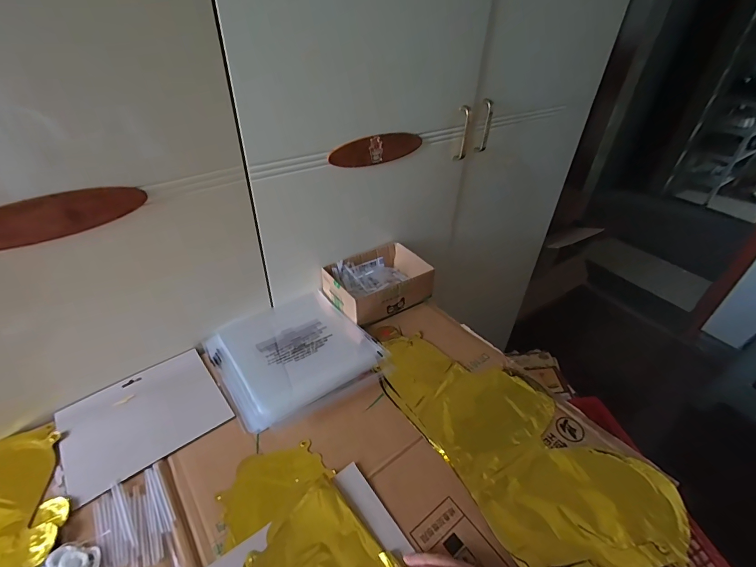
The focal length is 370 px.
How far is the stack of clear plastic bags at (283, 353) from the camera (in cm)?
60.6
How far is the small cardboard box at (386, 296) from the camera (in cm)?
71.7
